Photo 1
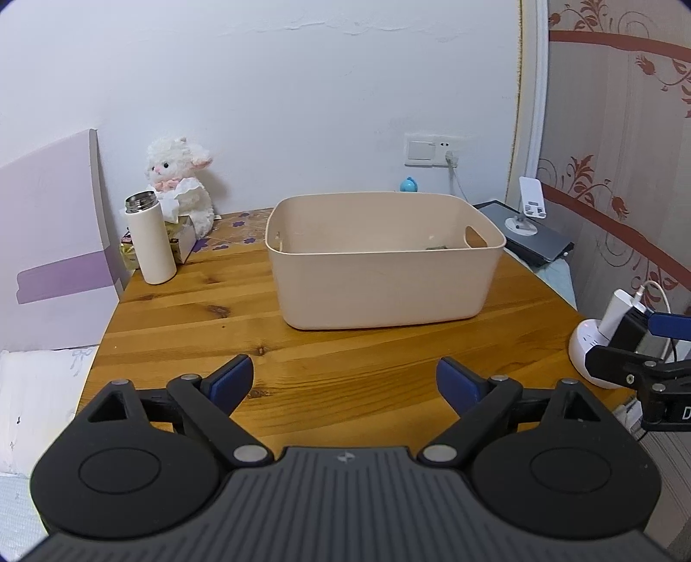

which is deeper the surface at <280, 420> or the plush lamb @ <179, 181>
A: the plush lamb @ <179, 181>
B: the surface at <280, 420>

A

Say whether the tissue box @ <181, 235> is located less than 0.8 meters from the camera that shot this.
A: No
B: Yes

B

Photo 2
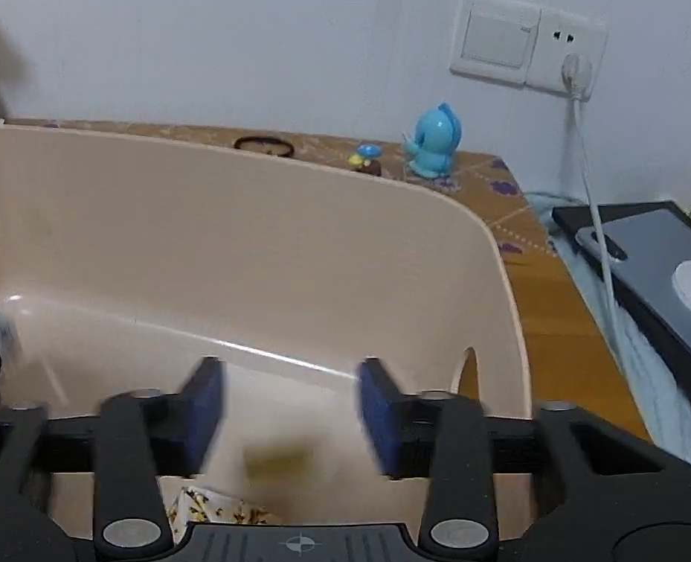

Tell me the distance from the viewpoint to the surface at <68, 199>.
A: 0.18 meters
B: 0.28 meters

B

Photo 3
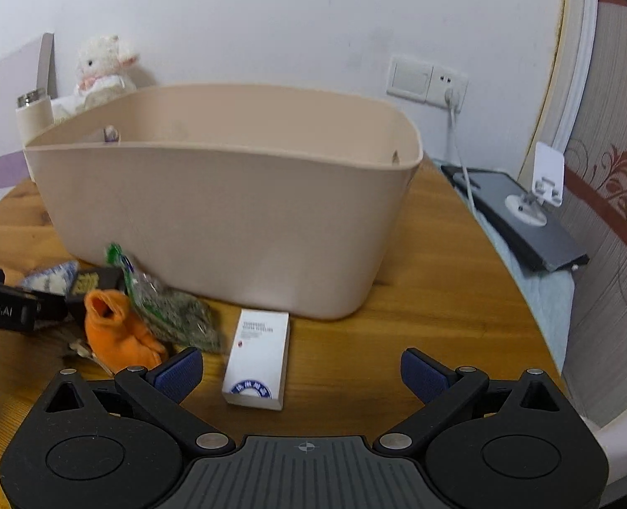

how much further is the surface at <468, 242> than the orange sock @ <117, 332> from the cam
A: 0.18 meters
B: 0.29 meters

A

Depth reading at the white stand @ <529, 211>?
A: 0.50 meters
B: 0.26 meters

A

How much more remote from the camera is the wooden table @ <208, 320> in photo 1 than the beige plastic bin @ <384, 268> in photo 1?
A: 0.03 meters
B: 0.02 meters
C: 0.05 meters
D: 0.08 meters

D

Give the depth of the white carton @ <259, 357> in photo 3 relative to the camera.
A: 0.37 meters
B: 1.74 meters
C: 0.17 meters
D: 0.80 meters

C

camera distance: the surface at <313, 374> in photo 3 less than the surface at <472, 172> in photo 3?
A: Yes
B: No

A

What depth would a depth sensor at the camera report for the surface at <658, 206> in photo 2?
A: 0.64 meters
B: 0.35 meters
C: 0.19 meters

A

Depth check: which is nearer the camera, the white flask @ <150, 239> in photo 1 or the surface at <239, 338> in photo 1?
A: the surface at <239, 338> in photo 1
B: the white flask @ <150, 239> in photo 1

A

